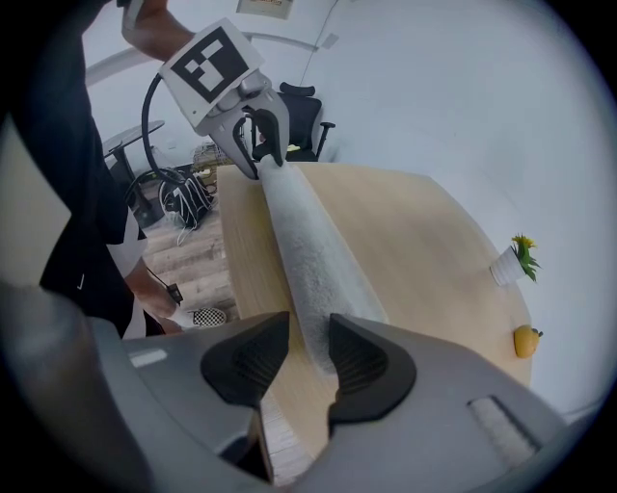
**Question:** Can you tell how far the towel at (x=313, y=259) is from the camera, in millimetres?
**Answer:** It's 134 mm away.

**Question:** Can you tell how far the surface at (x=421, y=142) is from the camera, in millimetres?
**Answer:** It's 624 mm away.

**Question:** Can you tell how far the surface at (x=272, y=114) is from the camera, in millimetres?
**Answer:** It's 150 mm away.

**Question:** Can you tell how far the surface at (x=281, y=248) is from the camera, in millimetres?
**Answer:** It's 146 mm away.

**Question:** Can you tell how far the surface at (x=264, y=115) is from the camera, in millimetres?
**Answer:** It's 150 mm away.

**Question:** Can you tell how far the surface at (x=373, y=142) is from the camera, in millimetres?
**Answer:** It's 904 mm away.

